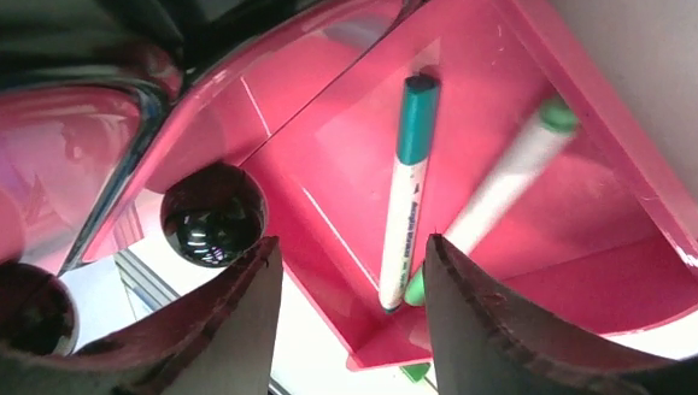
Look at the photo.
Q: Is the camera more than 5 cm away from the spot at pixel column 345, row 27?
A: yes
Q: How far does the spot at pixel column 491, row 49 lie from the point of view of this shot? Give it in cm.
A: The spot at pixel column 491, row 49 sits about 15.7 cm away.
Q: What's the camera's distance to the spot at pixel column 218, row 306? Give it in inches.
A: 3.5 in, roughly.
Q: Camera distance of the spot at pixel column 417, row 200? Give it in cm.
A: Maybe 20.3 cm.
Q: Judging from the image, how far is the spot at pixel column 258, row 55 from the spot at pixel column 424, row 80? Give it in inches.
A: I get 4.0 in.
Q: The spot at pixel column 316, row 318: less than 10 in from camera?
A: no
